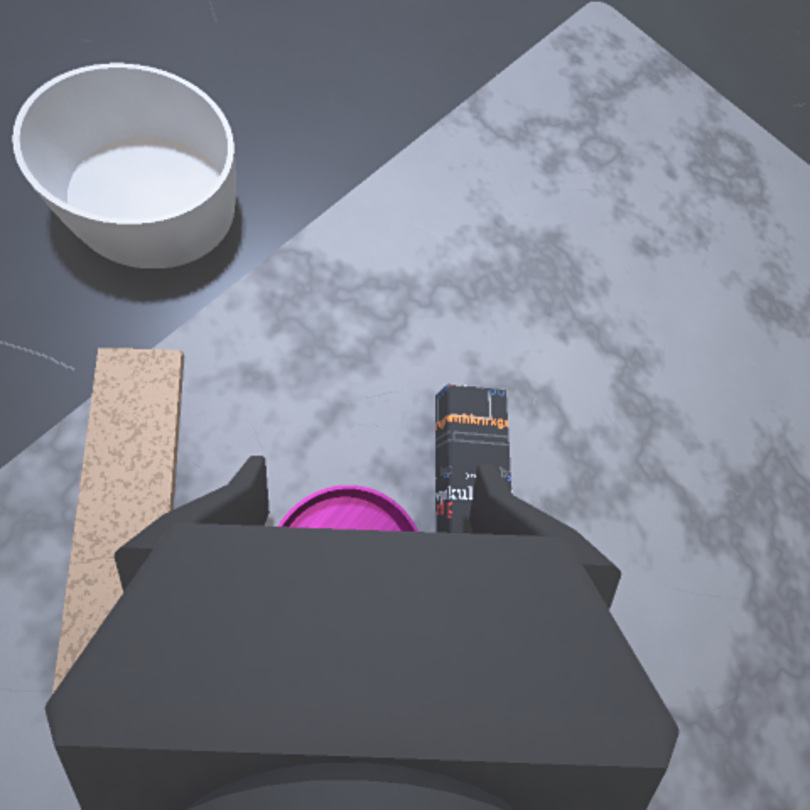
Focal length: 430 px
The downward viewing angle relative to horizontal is 67°.
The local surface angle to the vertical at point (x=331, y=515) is 90°.
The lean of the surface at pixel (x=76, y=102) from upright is 3°.
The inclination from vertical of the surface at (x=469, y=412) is 90°.
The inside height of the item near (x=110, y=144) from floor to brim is 3 cm.
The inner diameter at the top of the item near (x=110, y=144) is 7 cm.
